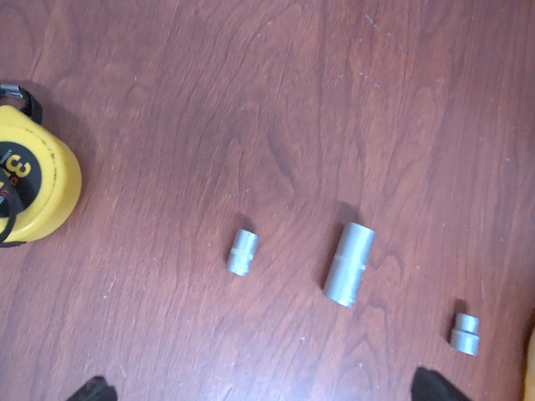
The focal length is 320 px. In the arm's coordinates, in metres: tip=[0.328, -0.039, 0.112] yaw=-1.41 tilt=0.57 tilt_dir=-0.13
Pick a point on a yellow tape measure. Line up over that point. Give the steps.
Yellow tape measure: at (3, 172)
Where the gripper would land: (239, 303)
Error right in the image ~ -0.111 m
Error up in the image ~ 0.068 m
Image right, in the arm's axes = (cos(yaw), sin(yaw)) = (cos(-1.41), sin(-1.41)) = (0.160, -0.987)
Image up, in the arm's axes = (-sin(yaw), cos(yaw)) = (0.987, 0.160)
Move = error right * image right + error up * image up = -0.111 * (0.160, -0.987) + 0.068 * (0.987, 0.160) = (0.049, 0.120) m
Target = tip + move = (0.328, -0.039) + (0.049, 0.120) = (0.377, 0.081) m
Distance to move = sqrt(0.049**2 + 0.120**2) = 0.130 m
Lined up before moving (within 0.02 m)? 0.130 >= 0.02, so no
